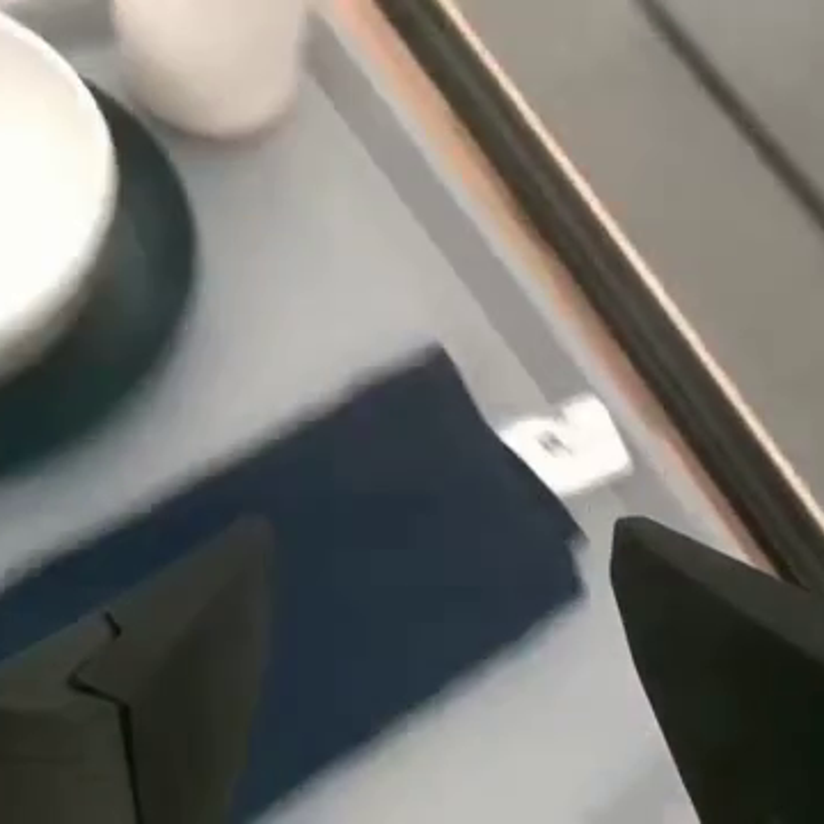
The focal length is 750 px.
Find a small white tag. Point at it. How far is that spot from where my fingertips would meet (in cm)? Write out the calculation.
Where the fingertips would meet: at (444, 545), depth ≈ 10.9 cm
Small white tag: at (566, 447), depth ≈ 32.4 cm
Forward = object depth - fingertip depth = 32.4 - 10.9 = 21.5 cm
Right of the fingertips ≈ 7.4 cm
Down from the fingertips ≈ -0.6 cm
Distance = √(forward² + right² + down²) = √(21.5² + 7.4² + (-0.6)²) = 22.7 cm
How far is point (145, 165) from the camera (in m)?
0.311
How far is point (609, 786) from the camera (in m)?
0.284
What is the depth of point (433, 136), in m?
0.384
